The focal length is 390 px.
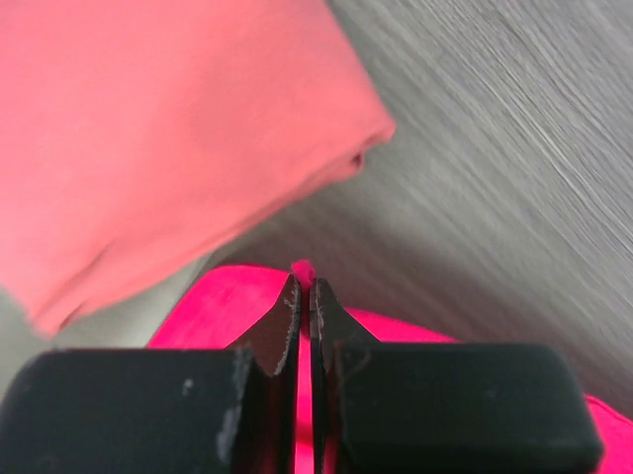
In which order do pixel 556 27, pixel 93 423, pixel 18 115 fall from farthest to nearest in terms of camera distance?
pixel 556 27
pixel 18 115
pixel 93 423

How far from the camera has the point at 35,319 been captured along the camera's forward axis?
0.658ft

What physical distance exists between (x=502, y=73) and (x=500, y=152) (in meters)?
0.04

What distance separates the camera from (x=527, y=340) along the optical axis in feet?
0.88

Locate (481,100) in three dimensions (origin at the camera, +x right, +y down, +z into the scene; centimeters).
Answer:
(8.9, -7.6, 21.1)

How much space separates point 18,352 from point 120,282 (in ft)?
0.35

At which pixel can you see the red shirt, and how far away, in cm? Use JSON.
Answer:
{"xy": [219, 310], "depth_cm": 22.0}

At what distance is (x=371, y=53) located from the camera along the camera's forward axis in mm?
197

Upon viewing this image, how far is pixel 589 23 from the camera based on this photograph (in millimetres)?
203

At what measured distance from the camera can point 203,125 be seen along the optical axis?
170mm

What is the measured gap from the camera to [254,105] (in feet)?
0.55

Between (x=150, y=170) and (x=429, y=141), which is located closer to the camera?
(x=150, y=170)

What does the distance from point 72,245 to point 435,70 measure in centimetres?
20.1

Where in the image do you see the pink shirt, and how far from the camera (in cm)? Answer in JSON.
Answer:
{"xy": [148, 128], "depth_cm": 16.9}

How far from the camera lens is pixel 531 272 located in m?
0.25

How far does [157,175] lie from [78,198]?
38 millimetres

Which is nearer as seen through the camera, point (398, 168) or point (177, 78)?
point (177, 78)

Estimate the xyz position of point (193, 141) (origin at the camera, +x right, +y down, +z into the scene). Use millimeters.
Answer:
(-55, -43, 172)

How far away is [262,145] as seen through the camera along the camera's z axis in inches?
6.78
